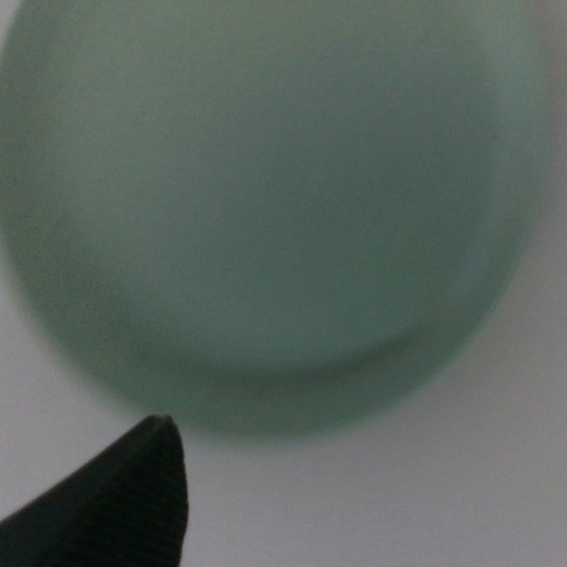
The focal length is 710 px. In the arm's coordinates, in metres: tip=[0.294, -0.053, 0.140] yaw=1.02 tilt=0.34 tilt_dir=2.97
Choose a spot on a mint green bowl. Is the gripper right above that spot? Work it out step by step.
Mint green bowl: pixel (268, 156)
Spot straight below the gripper: (429, 355)
Offset right in the image ≈ -0.058 m
Offset up in the image ≈ 0.071 m
Image right, in the arm's axes = (cos(yaw), sin(yaw)) = (cos(1.02), sin(1.02)) = (0.523, 0.852)
Image up, in the arm's axes = (-sin(yaw), cos(yaw)) = (-0.852, 0.523)
Move = offset right × image right + offset up × image up = -0.058 × (0.523, 0.852) + 0.071 × (-0.852, 0.523) = (-0.091, -0.012) m
New position = tip + move = (0.294, -0.053) + (-0.091, -0.012) = (0.203, -0.065) m
Length of the move = √((-0.091)² + (-0.012)²) = 0.092 m
Lined up (within 0.02 m)? 0.092 ≥ 0.02, so no
